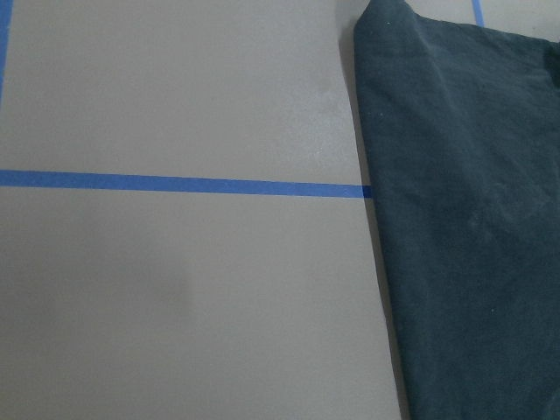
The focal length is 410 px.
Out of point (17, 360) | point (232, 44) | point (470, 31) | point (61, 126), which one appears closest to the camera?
point (17, 360)

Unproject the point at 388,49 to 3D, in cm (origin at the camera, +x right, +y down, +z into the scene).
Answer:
(8.7, -13.0, 32.5)

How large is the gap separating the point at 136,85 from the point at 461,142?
248 millimetres

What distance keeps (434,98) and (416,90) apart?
1.7 centimetres

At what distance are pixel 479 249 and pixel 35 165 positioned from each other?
1.030 ft

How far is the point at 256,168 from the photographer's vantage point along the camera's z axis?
0.286 meters

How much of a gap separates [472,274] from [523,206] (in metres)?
0.076

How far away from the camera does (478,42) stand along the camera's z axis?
1.255ft

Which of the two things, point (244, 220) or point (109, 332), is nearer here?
point (109, 332)

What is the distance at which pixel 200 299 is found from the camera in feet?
0.831

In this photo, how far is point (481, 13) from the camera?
401mm

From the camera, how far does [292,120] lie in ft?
0.999

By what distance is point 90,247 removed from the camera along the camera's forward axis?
0.791 ft

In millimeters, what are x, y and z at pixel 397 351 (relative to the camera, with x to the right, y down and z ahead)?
(82, 98, 286)

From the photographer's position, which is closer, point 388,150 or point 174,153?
point 174,153

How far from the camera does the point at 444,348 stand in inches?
11.47

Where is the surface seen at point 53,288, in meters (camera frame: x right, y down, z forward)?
(-0.128, 0.043, 0.230)

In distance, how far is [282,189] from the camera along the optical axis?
0.945 feet

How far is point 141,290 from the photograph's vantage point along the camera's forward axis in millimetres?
244

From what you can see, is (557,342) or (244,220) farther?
(557,342)

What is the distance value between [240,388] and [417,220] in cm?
17.3

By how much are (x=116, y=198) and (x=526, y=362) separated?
32.0 centimetres

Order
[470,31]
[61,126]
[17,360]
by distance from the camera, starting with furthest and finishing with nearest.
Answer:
1. [470,31]
2. [61,126]
3. [17,360]
